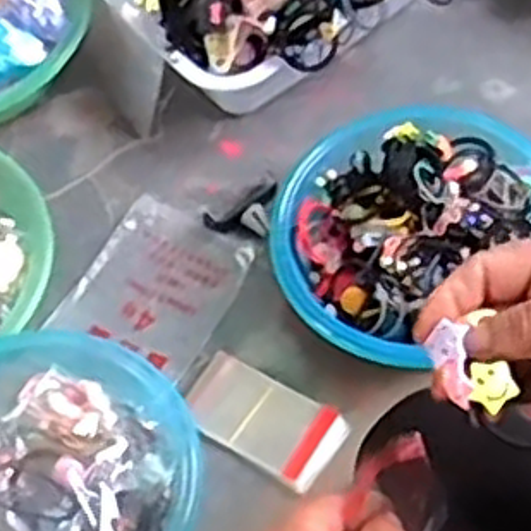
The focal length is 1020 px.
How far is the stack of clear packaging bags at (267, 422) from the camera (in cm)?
77.3
